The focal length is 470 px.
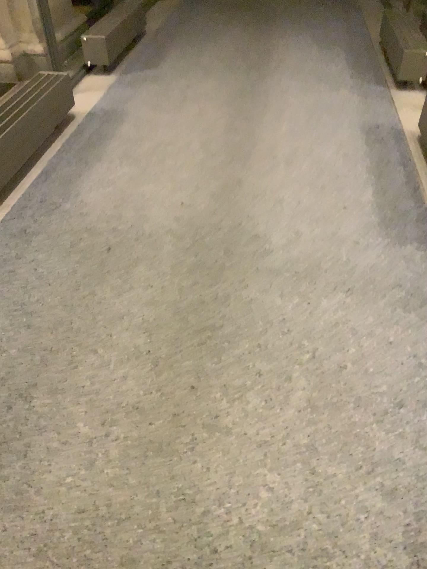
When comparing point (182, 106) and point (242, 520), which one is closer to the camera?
point (242, 520)

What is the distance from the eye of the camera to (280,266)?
2.11m

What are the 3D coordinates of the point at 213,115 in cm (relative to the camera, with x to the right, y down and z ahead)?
(1, -116, 335)

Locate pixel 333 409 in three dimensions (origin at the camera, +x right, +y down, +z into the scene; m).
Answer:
(0.40, 0.43, 1.56)

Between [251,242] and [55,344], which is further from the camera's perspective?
[251,242]

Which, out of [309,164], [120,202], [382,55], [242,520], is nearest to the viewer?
[242,520]

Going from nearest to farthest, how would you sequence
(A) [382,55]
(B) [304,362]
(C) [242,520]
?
1. (C) [242,520]
2. (B) [304,362]
3. (A) [382,55]

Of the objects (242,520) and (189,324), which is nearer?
(242,520)

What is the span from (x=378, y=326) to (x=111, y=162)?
181 cm

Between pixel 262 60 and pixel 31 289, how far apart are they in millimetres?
3294

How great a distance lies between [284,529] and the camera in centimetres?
129

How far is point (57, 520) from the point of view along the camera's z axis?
51.0 inches

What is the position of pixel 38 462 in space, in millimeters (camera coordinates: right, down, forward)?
(-526, 554, 1417)

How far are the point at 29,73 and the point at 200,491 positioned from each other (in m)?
3.58

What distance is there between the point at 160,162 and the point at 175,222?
0.63m

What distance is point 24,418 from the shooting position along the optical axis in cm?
153

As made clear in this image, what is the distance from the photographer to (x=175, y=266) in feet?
6.91

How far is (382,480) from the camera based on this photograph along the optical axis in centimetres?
138

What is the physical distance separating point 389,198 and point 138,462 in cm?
191

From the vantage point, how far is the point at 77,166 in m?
2.77

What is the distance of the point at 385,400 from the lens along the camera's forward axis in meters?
1.59

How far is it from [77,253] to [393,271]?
1432 mm

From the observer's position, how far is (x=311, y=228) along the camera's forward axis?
2.33 metres
